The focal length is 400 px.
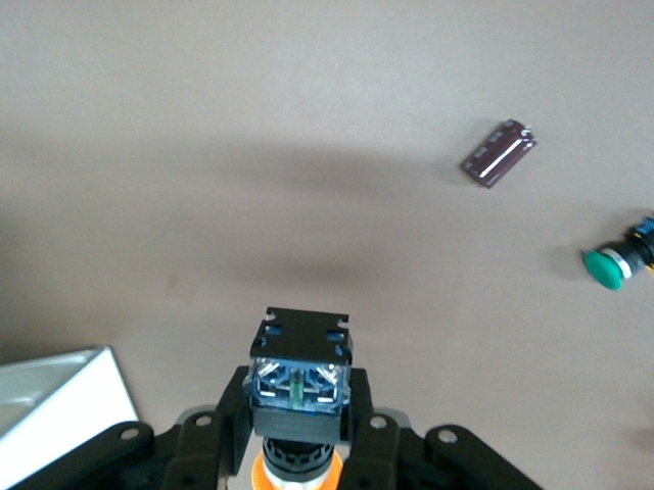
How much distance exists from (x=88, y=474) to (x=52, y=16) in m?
0.378

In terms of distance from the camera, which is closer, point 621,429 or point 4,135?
point 4,135

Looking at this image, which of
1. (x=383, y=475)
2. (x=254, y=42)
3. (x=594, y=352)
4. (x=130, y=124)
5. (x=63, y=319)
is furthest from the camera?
(x=63, y=319)

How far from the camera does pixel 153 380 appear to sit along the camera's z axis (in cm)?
42.6

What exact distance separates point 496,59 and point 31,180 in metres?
0.426

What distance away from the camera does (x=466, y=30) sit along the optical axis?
1.013ft

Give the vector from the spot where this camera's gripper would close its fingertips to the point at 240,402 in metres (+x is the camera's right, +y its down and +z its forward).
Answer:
(-0.019, -0.007, -0.031)

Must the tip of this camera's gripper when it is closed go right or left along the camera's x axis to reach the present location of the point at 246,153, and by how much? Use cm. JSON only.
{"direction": "left", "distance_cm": 6.2}

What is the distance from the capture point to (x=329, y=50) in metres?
0.319

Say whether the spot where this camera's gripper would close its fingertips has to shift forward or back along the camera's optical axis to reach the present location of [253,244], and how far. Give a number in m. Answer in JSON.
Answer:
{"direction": "forward", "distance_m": 0.210}

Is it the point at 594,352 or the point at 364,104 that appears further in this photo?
the point at 594,352

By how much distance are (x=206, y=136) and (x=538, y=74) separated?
0.280 meters

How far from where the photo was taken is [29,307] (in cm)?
40.9

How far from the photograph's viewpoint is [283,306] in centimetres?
39.1

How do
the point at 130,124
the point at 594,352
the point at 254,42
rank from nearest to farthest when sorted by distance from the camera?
the point at 254,42, the point at 130,124, the point at 594,352

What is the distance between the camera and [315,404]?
0.135 meters

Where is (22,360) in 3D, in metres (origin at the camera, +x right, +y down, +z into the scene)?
(-0.336, 0.125, 0.429)

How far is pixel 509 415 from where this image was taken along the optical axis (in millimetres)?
413

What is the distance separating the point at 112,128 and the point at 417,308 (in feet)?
1.067

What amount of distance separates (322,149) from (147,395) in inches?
12.92

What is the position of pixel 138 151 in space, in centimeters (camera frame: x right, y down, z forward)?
(-17.2, -8.6, 35.4)

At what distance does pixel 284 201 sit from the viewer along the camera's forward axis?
35.9 centimetres

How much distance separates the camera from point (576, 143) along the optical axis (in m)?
0.329

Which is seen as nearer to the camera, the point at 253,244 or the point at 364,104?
the point at 364,104

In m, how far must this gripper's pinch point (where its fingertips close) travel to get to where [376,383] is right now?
0.267

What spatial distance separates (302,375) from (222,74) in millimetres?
285

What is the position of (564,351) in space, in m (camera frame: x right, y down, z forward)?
(0.232, 0.104, 0.387)
